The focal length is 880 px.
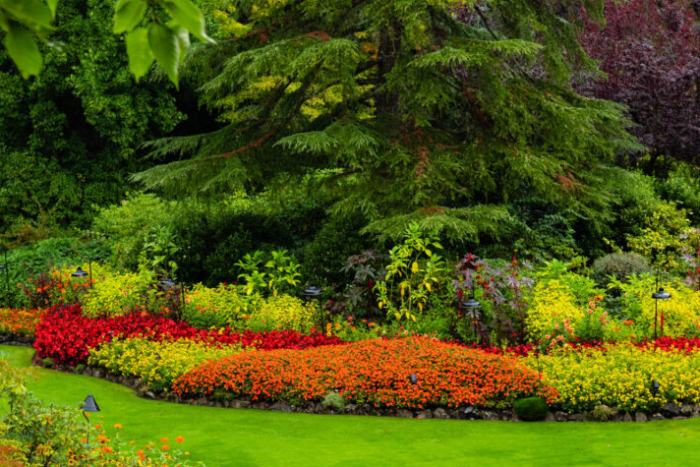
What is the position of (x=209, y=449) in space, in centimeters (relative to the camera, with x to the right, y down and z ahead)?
(-150, 231, 943)

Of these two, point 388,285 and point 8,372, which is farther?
point 388,285

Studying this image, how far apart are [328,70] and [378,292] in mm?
3654

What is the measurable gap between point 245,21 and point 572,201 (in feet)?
48.4

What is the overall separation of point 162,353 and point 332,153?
406 cm

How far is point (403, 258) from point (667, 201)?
6.91 metres

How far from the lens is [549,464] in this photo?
900cm

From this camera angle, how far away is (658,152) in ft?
61.8

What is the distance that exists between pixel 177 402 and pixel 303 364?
1666 millimetres

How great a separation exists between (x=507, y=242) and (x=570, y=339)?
3117 mm

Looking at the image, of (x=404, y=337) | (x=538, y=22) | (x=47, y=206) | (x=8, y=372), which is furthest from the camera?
(x=47, y=206)

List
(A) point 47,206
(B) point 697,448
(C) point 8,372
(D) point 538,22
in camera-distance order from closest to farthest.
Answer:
(C) point 8,372 → (B) point 697,448 → (D) point 538,22 → (A) point 47,206

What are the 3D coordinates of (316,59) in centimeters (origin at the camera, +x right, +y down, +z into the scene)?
(-50, -257, 1303)

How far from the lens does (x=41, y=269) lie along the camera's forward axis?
649 inches

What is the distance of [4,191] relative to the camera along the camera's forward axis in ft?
65.3

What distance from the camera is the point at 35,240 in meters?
19.0

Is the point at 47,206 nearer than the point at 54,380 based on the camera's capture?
No

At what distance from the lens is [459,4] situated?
16.0 metres

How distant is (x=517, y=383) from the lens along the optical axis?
1061 cm

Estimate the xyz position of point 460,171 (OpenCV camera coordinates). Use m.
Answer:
(1.73, -0.97, 13.78)

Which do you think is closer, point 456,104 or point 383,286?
point 383,286

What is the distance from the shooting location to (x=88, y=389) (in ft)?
38.4

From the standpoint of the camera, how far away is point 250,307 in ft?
44.7
